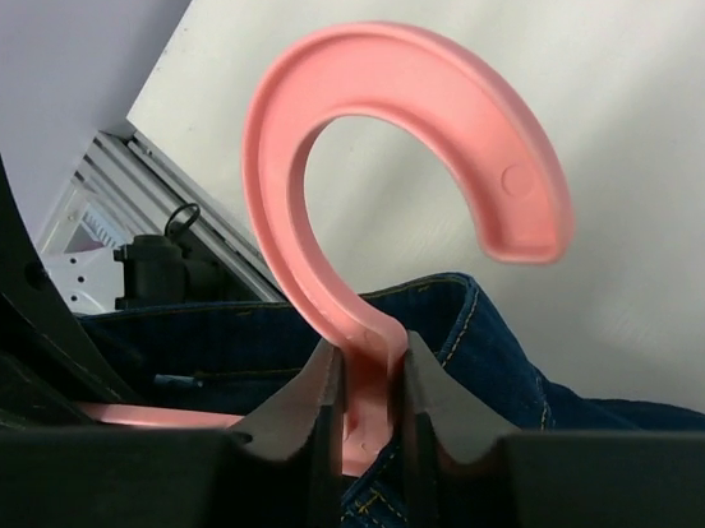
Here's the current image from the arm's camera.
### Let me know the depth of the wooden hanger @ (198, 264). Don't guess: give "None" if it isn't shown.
None

### Camera-to-point at (318, 311) range?
5.0 in

### Tell me whether the point at (567, 383) is closer to the camera than the point at (535, 222). True or false?
false

### Find a hook. Give the pixel, then the depth in inches. Don't guess: give "None" if it isn't shown.
(400, 49), 3.5 in

